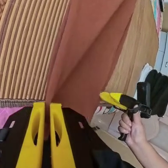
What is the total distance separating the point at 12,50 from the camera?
14.9 cm

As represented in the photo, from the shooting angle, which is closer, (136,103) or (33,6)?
(33,6)

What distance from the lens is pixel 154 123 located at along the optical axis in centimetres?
238.6

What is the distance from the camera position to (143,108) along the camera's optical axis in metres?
0.370

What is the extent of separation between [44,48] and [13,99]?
9.9 cm

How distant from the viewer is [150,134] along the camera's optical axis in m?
2.378

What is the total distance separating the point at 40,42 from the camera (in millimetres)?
185

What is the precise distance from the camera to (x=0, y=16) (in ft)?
0.402

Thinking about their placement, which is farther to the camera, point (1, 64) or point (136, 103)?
point (136, 103)

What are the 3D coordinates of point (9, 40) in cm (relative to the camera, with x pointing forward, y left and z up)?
(14.2, 9.7, 6.5)

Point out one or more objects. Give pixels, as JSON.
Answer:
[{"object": "brown pants", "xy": [94, 24]}]

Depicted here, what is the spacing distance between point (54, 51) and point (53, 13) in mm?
69

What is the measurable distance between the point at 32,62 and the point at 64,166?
163 mm

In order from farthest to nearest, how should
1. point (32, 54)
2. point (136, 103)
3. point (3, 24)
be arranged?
point (136, 103) > point (32, 54) > point (3, 24)

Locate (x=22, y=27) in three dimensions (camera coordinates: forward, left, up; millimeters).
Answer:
(152, 82, 86)

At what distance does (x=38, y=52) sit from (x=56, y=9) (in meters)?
0.086

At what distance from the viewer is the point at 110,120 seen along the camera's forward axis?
2840mm

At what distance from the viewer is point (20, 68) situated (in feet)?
0.546
